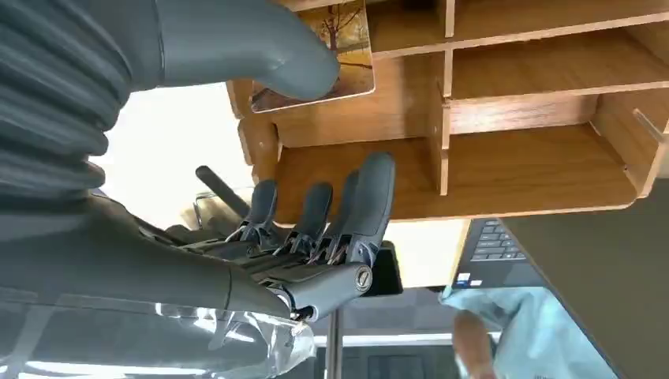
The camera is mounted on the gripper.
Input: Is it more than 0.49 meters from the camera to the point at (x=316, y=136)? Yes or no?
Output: no
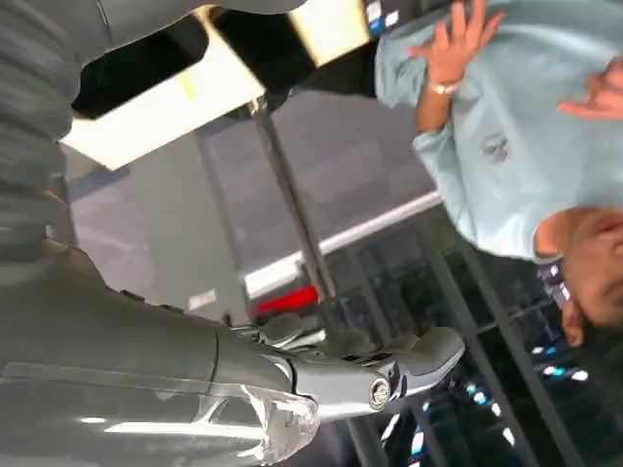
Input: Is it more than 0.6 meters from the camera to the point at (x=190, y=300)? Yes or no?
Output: yes
